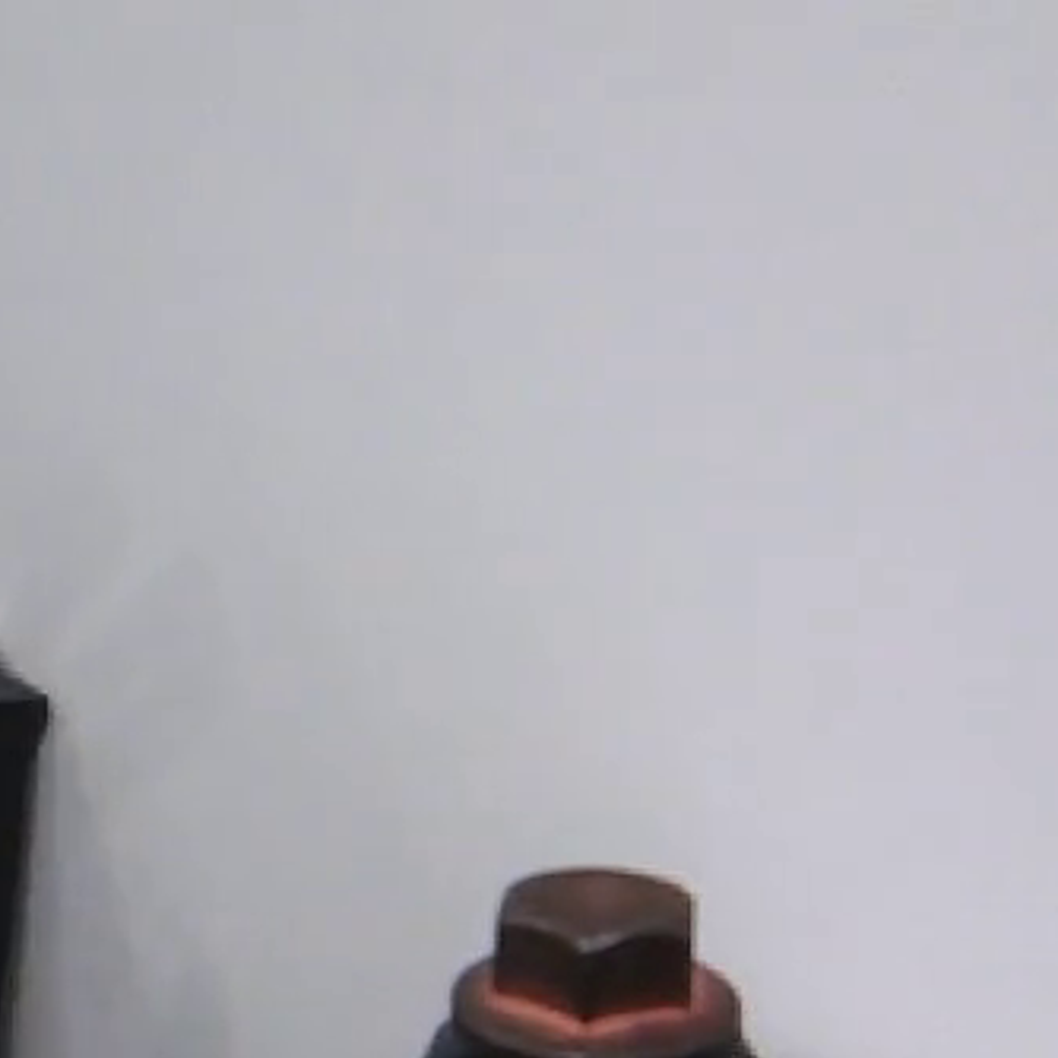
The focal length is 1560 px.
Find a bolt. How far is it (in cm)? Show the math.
Location: (593, 942)
Endpoints: (498, 945), (692, 945)
Size in the image = 692 - 498 = 194 px
True size ≈ 1.3 cm
Distance from the camera = focal length × true size / size in the image = 1560 × 1.3 / 194 = 10.5 cm
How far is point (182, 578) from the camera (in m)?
1.252
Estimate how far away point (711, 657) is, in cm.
89.4
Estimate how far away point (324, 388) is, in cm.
108.9
